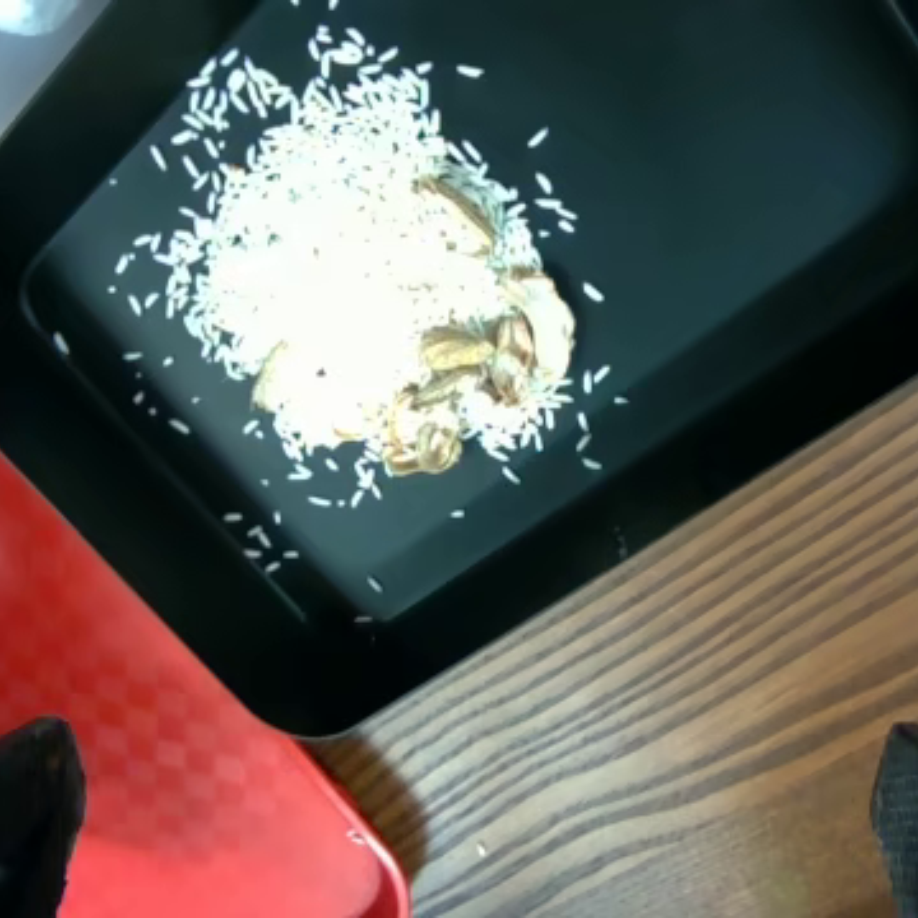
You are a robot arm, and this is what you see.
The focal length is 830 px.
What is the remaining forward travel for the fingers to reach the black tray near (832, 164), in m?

The black tray near (832, 164): 0.157 m.

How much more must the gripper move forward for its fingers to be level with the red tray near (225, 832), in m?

Estimated 0.169 m.

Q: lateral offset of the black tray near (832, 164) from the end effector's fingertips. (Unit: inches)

Approximately 3.6 in to the right.

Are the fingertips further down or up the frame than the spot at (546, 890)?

The fingertips are further up in the frame.

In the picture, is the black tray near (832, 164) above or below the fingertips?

In the picture, the black tray near (832, 164) is above the fingertips.

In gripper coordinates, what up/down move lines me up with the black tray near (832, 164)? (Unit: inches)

Shift 2.0 in up.

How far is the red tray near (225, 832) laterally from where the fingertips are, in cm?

10.3 cm to the left, more or less.

